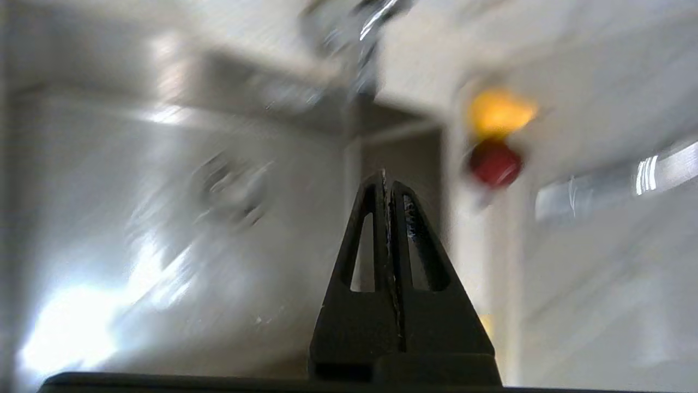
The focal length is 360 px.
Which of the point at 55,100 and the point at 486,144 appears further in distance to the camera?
the point at 486,144

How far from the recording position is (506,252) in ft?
1.999

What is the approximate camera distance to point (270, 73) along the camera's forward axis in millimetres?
386

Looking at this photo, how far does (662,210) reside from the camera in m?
0.468

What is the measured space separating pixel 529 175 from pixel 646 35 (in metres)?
0.241

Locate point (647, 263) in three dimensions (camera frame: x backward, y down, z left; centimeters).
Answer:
(-47.7, 8.6, -40.2)

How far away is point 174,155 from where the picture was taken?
0.506 meters

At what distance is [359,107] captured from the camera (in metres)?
0.512

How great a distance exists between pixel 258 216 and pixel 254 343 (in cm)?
20.6

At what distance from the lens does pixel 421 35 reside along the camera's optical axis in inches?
19.96

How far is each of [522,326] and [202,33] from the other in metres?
0.622

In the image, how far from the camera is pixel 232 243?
564mm

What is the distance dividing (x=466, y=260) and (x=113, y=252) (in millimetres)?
516

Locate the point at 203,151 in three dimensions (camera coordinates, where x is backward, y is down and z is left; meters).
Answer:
(-0.532, -0.073, 0.220)

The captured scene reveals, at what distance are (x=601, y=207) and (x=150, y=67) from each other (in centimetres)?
61.3

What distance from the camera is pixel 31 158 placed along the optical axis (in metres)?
0.408

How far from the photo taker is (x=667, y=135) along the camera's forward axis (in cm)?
46.8

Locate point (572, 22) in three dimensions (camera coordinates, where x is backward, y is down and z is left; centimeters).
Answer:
(-49.8, -25.0, -31.3)

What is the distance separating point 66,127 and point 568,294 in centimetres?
72.9

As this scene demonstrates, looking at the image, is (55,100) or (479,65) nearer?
(55,100)
